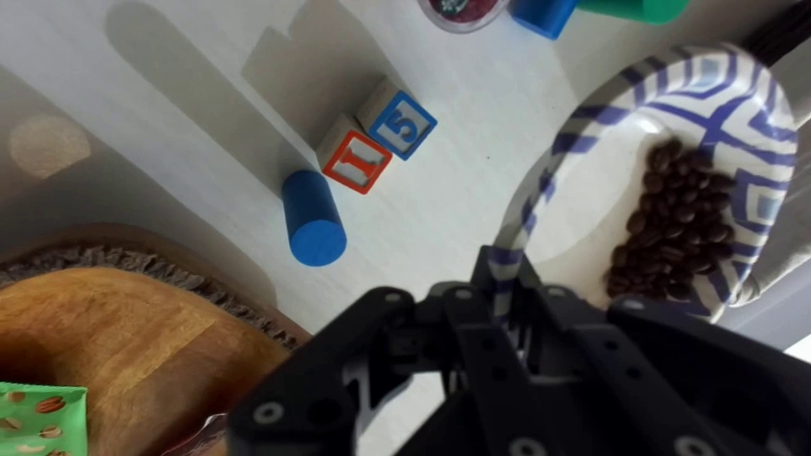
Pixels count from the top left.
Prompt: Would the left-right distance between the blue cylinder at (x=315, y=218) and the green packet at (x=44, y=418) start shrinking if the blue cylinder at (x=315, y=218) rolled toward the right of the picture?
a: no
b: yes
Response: a: no

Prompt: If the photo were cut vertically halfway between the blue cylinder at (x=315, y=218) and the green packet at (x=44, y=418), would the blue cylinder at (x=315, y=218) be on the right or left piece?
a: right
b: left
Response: a: right

